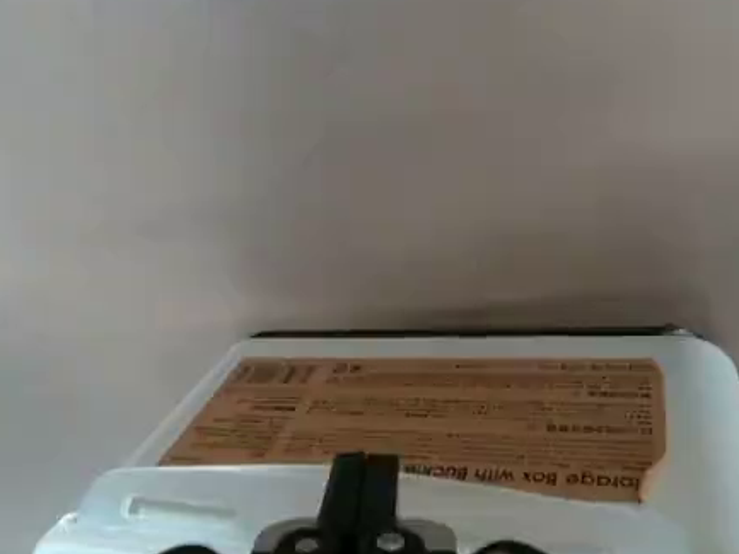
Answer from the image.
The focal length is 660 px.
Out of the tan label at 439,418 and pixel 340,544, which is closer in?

pixel 340,544

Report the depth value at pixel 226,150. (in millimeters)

245

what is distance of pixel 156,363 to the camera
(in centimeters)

32.6

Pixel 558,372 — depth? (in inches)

8.5

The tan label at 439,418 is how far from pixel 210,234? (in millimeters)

122

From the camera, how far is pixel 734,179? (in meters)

0.190

